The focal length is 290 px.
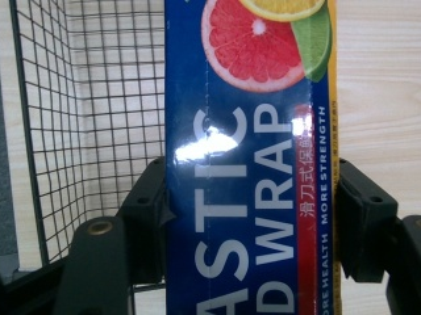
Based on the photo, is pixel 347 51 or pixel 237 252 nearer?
pixel 237 252

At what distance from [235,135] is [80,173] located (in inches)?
7.64

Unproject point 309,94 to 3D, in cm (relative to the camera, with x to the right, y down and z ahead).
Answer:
(2.4, -1.5, 6.8)

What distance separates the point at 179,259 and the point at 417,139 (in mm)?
276

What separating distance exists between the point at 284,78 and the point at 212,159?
26 mm

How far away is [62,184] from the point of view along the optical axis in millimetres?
227

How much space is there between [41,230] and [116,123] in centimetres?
9.9

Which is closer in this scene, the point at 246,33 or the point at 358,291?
the point at 246,33

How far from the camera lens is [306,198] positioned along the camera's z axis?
0.067 m

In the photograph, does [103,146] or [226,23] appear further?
[103,146]

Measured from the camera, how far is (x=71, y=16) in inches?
8.69

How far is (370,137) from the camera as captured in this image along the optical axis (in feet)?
0.825

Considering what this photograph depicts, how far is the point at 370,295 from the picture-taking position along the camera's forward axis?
262 mm

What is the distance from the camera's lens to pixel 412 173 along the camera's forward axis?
0.846ft

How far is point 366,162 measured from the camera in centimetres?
25.2

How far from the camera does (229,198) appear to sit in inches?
2.67

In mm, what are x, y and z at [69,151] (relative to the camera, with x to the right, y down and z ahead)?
(-111, -5, 226)
